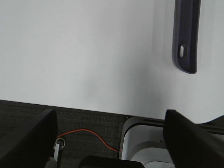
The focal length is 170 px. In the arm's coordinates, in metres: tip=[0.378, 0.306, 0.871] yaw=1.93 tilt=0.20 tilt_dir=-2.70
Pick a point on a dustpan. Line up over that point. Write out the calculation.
Dustpan: pixel (185, 35)
Going straight down, the gripper lands at: (110, 79)
Offset right in the image ~ 0.112 m
Offset up in the image ~ 0.071 m
Image right, in the arm's axes = (cos(yaw), sin(yaw)) = (cos(1.93), sin(1.93)) = (-0.352, 0.936)
Image up, in the arm's axes = (-sin(yaw), cos(yaw)) = (-0.936, -0.352)
Move = offset right * image right + offset up * image up = 0.112 * (-0.352, 0.936) + 0.071 * (-0.936, -0.352) = (-0.106, 0.080) m
Target = tip + move = (0.378, 0.306) + (-0.106, 0.080) = (0.272, 0.386) m
Length of the move = sqrt((-0.106)**2 + 0.080**2) = 0.133 m
Lined up before moving (within 0.02 m)? 0.133 >= 0.02, so no
